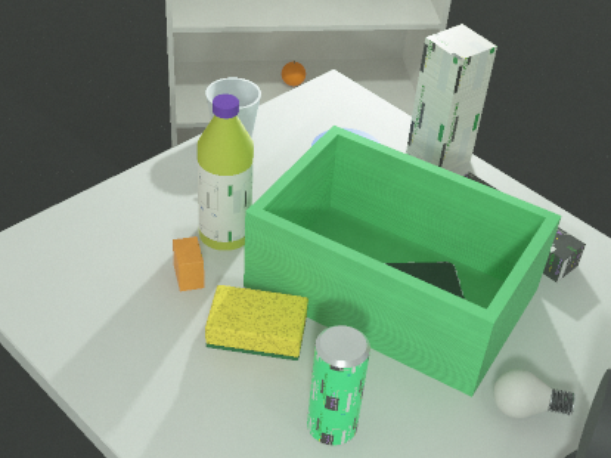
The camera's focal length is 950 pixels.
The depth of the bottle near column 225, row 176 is 111.2 cm.
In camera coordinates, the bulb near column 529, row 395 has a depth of 99.2 cm.
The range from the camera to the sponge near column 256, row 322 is 105.8 cm.
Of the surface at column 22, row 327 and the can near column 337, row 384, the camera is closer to the can near column 337, row 384.
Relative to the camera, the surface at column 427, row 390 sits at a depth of 104.6 cm.
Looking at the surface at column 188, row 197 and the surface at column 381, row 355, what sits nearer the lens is the surface at column 381, row 355.
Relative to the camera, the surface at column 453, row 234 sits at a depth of 117.7 cm.
